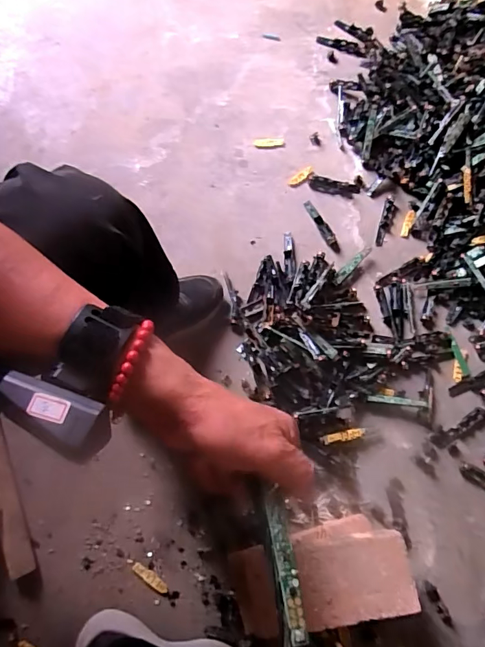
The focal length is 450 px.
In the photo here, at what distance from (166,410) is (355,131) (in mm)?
815

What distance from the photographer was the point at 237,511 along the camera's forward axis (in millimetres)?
699

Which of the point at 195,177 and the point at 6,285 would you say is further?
the point at 195,177

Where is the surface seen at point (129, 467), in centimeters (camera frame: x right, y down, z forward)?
(-18.3, 23.3, 71.8)

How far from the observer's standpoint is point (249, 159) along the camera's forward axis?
2.946 ft

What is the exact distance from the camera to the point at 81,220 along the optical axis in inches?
12.60

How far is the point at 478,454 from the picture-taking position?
2.457 feet

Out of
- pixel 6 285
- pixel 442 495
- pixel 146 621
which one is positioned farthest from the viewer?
pixel 442 495

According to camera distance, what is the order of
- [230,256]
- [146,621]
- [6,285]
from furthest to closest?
[230,256], [146,621], [6,285]

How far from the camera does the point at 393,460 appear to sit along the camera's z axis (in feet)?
2.442

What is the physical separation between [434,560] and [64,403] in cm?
67.9

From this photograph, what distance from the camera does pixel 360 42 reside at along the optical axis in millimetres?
971

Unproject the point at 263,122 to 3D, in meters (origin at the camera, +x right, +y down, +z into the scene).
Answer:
(0.042, -0.416, 0.922)

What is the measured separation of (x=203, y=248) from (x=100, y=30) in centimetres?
61.8

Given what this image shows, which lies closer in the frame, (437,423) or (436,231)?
(437,423)

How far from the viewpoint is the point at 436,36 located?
36.34 inches

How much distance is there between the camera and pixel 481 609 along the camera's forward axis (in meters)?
0.678

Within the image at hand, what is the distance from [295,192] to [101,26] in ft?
2.069

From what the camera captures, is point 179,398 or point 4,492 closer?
point 179,398

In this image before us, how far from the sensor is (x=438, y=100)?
0.859 metres

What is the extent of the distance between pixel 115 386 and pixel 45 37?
102.6cm

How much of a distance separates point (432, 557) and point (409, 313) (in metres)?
0.393

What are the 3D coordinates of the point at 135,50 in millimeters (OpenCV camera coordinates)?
(-239, -607, 983)
